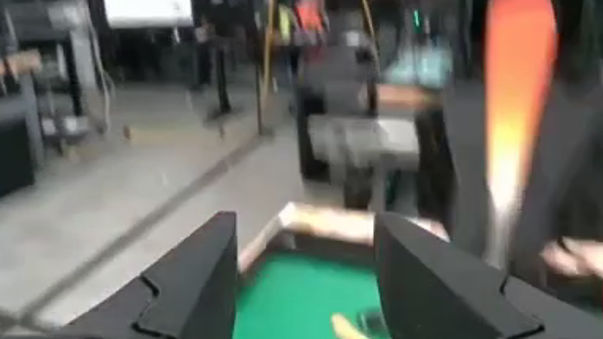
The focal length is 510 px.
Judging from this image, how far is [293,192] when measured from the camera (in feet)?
10.200

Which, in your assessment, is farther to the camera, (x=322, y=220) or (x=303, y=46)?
(x=303, y=46)

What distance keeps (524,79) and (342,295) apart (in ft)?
1.853

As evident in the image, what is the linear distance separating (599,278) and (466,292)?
0.758m

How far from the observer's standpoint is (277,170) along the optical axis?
345.8cm

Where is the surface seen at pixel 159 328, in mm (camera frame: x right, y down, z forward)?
(-17, 19, 60)

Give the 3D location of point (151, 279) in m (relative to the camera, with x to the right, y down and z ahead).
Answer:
(-0.022, 0.016, 0.073)

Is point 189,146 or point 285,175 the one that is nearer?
point 285,175

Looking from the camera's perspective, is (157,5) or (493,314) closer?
(493,314)

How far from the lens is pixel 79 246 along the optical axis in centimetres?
252.1

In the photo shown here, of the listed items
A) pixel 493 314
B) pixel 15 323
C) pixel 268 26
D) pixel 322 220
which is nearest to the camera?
pixel 493 314

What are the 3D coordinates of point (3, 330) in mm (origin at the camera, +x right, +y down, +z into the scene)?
(-1148, 620, 1901)

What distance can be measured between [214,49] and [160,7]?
50.55 inches

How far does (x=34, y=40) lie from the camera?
11.716 feet

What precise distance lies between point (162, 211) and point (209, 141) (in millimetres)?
1268

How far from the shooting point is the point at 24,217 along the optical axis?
2.813 m

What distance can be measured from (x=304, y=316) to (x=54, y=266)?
2.057 meters

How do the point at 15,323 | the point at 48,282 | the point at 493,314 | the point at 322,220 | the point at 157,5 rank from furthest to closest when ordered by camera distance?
the point at 157,5, the point at 48,282, the point at 15,323, the point at 322,220, the point at 493,314

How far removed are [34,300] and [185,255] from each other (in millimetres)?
2352

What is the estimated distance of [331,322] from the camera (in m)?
0.662

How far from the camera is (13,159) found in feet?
10.000

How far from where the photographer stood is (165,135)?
4.229m

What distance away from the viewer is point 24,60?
321.4cm
